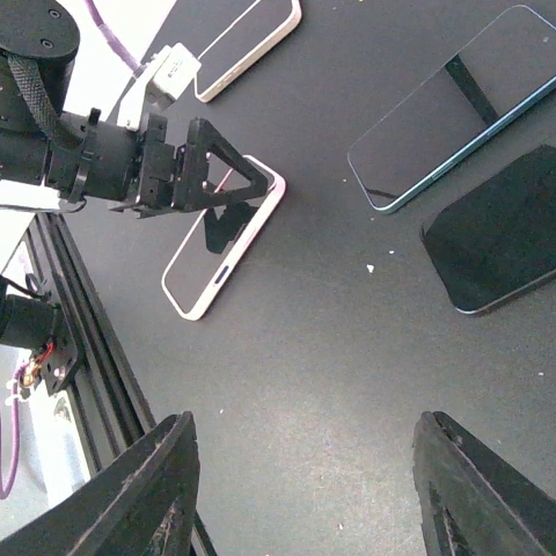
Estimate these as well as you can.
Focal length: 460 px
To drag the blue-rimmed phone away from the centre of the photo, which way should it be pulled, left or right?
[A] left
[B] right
B
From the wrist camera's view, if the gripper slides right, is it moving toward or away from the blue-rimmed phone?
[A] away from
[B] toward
B
